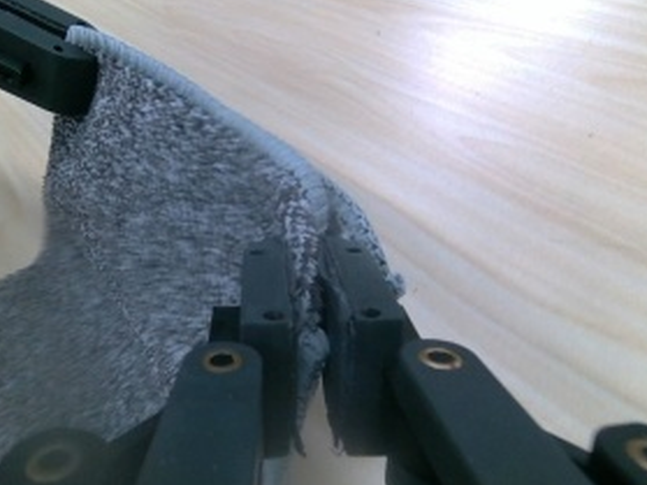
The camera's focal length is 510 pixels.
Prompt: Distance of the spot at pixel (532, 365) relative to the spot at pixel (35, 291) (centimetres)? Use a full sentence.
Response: The actual distance between the spot at pixel (35, 291) and the spot at pixel (532, 365) is close to 17.6 centimetres.

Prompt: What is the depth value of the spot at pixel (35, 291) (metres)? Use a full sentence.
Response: The spot at pixel (35, 291) appears at a camera distance of 0.181 metres.

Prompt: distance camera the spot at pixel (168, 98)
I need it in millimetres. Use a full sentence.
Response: The spot at pixel (168, 98) appears at a camera distance of 131 millimetres.

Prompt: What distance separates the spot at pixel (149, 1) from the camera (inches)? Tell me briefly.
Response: The spot at pixel (149, 1) sits 13.8 inches from the camera.

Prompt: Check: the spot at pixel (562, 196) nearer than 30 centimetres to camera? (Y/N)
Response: Y

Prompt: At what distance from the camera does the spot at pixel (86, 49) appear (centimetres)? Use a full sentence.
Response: Along the camera's viewing axis, the spot at pixel (86, 49) is 14.7 centimetres out.

